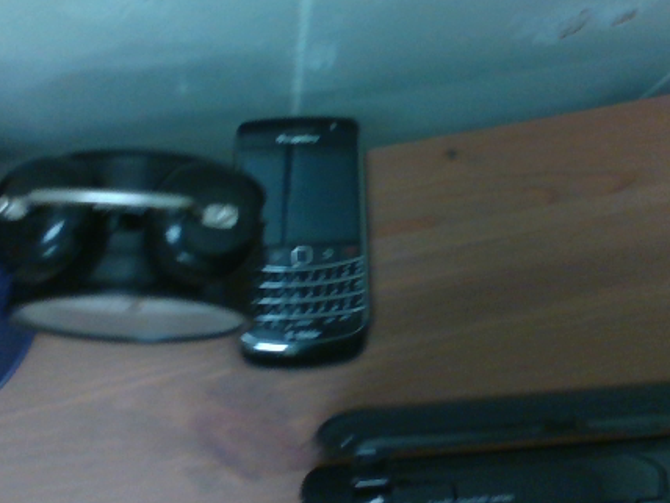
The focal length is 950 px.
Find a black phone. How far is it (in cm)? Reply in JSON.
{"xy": [302, 235], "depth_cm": 43.2}
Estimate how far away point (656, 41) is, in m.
0.503
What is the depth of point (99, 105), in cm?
42.1
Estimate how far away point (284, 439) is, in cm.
42.9
